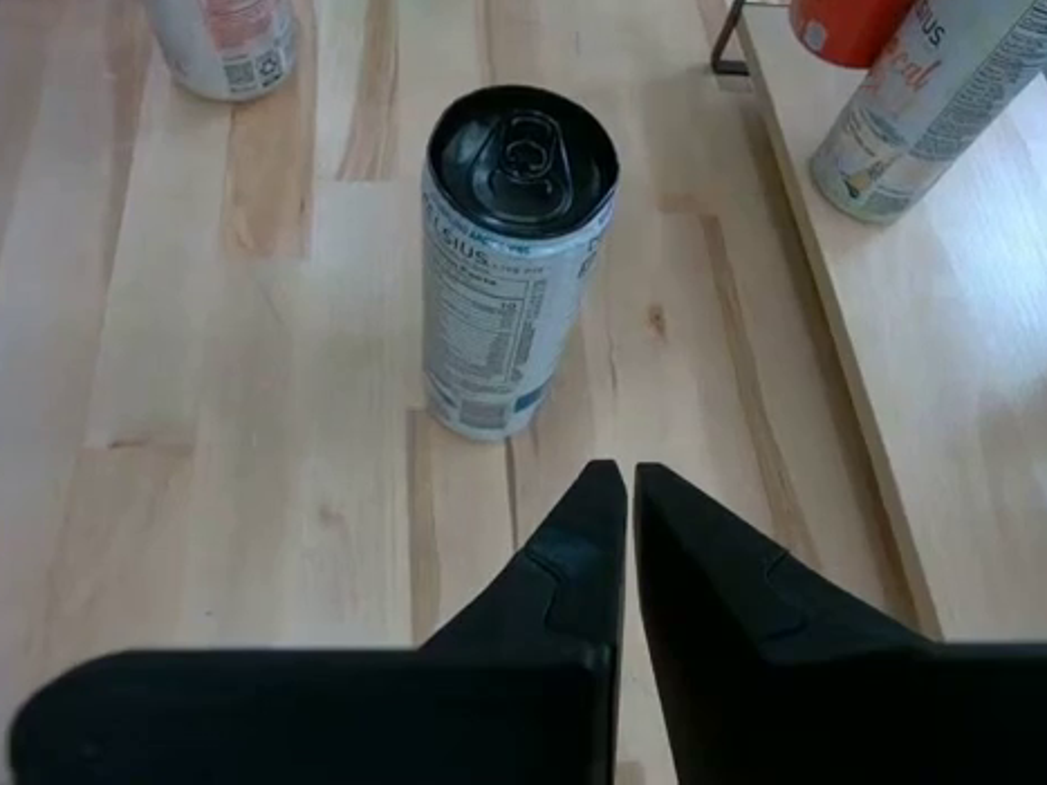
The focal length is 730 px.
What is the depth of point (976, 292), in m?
0.364
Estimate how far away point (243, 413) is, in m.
0.317
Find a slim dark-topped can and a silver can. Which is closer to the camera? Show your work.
Slim dark-topped can: pixel (521, 160), depth ≈ 20.6 cm
Silver can: pixel (223, 19), depth ≈ 34.1 cm
Depths: 20.6 < 34.1
Answer: slim dark-topped can
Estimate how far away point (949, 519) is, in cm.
30.7
